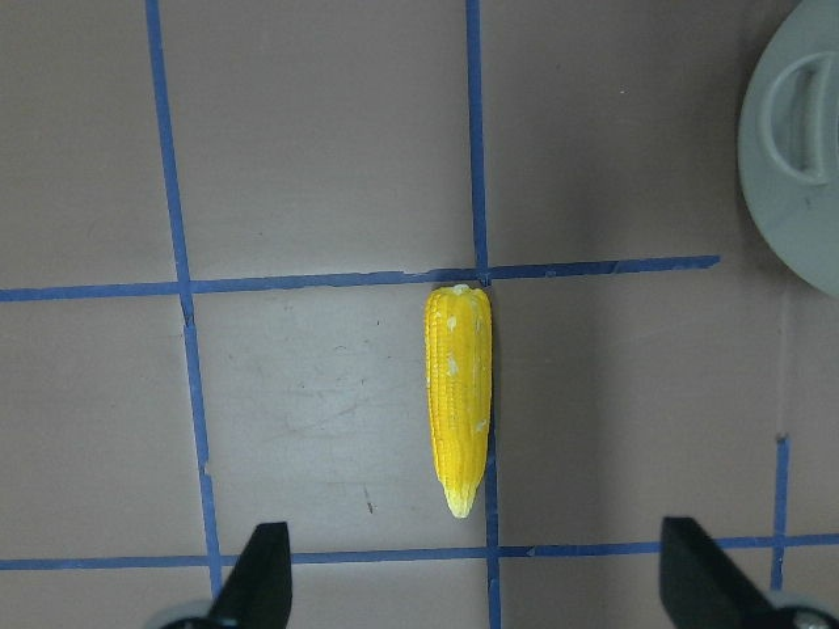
Question: What's the spacing between the jaw tips and the corn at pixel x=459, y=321?
Answer: 10.9 inches.

